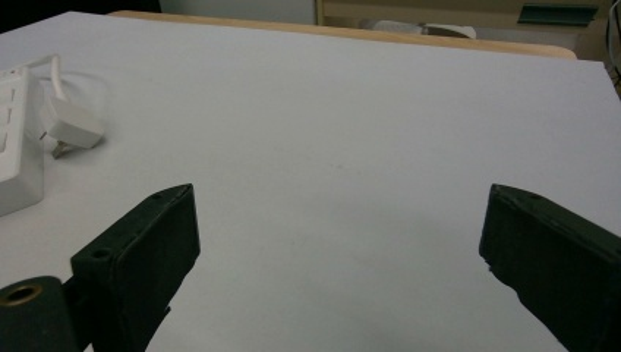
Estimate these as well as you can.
Q1. How much greater is the camera distance to point 142,110 than to point 117,253?
A1. approximately 23.3 centimetres

Q2. How much greater is the camera distance to point 586,50 than to point 125,156?
A2. approximately 86.7 centimetres

Q3. How much greater is the camera distance to point 249,166 than to point 393,263?
A3. approximately 6.4 centimetres

Q4. Depth of point 120,255 from the viewer?
A4. approximately 6.1 centimetres

